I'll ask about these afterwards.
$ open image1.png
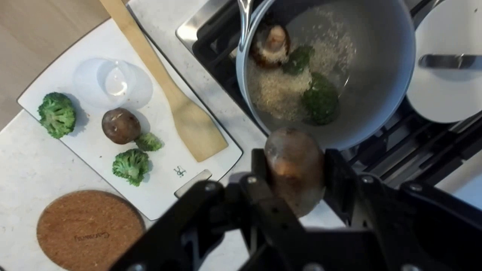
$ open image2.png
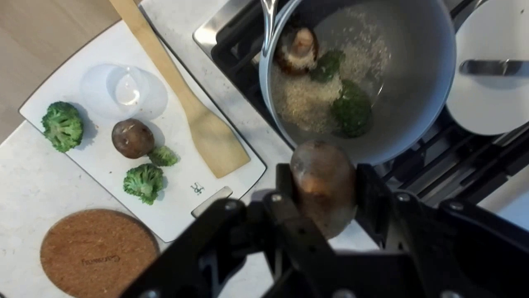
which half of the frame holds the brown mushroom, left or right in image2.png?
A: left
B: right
A
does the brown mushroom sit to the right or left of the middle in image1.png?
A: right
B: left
B
